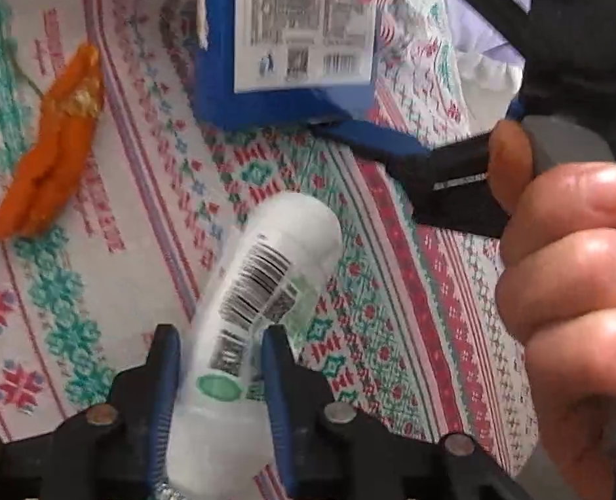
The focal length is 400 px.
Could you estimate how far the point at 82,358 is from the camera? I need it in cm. 11.9
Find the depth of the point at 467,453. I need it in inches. 2.8
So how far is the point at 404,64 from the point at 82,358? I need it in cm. 26.7
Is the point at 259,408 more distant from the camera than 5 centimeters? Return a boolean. True
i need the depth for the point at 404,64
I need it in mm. 262
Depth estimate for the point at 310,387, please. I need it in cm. 9.4
